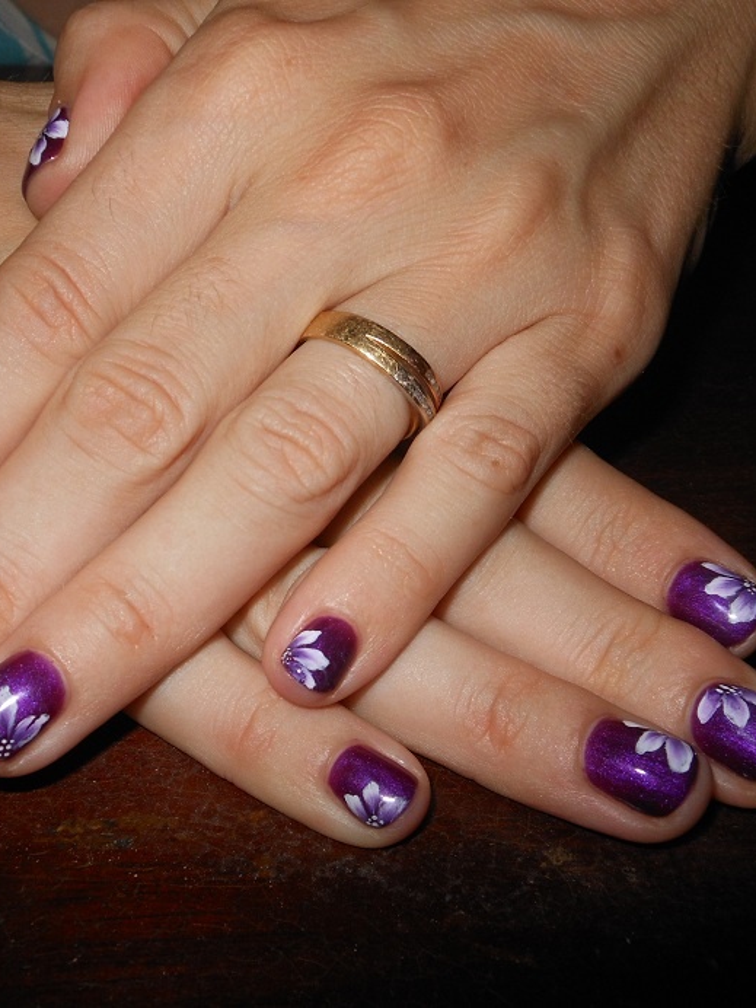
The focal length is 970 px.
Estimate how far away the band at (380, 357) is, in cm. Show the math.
Edge pixels: (314, 316), (440, 408)
Actual size ≈ 2.0 cm
Size in the image = √((440 − 314)² + (408 − 316)²) = 156 px
Distance = focal length × actual size ÷ size in the image = 970 × 2.0 ÷ 156 = 12.4 cm
